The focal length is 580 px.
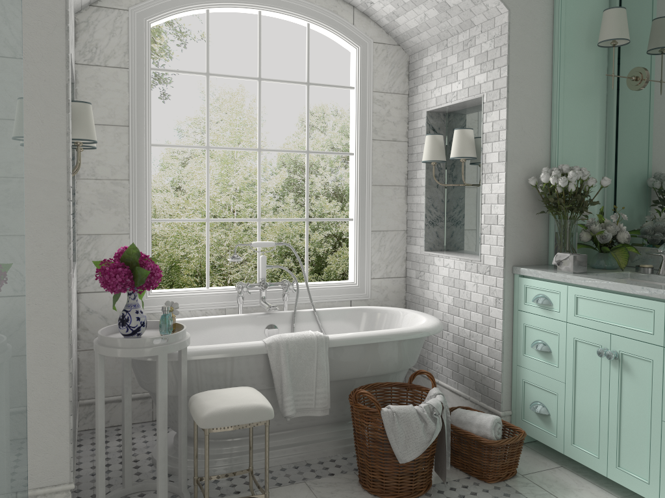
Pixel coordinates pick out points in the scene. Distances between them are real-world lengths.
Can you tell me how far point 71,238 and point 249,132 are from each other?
6.90 m

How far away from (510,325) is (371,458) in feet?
4.21

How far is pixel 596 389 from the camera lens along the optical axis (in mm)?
3079

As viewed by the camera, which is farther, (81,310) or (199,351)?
(81,310)

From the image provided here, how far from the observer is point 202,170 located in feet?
29.9

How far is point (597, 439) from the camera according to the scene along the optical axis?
3.08 meters

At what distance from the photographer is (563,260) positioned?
336cm

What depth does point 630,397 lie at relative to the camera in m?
2.88

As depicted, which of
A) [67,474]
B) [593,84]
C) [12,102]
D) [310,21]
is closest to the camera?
[12,102]

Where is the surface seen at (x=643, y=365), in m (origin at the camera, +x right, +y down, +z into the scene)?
(1.52, 0.69, 2.82)

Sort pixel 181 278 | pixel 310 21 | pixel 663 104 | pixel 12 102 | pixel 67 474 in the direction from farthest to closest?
pixel 181 278
pixel 310 21
pixel 663 104
pixel 67 474
pixel 12 102

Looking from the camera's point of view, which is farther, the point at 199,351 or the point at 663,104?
the point at 663,104

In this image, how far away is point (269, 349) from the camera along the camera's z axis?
3149 millimetres

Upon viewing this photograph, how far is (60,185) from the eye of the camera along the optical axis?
264 cm

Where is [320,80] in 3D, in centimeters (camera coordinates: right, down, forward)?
(-21, -248, 983)

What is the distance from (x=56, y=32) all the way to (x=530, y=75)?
2730mm

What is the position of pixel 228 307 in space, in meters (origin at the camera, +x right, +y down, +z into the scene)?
(-0.76, 0.60, 4.18)

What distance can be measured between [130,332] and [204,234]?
21.3 feet

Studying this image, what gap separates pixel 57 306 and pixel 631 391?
2811 millimetres

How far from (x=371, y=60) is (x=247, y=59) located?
5.25 metres

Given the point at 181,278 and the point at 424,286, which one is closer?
the point at 424,286

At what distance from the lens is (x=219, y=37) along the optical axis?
360 inches

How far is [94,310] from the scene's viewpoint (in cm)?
384
